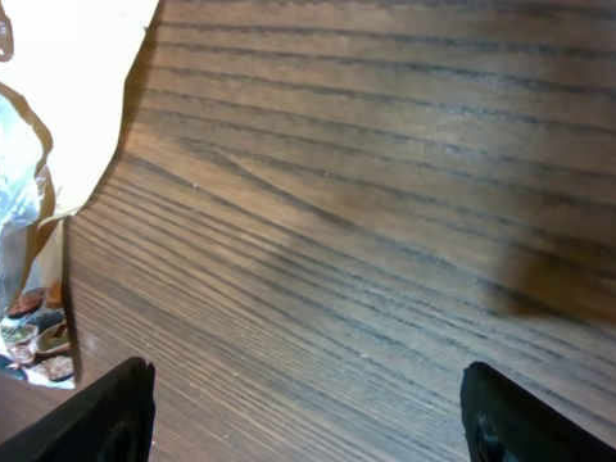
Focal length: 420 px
How close are the fingertips to the packet @ (22, 62), distance-wise, in metres?
0.138 m
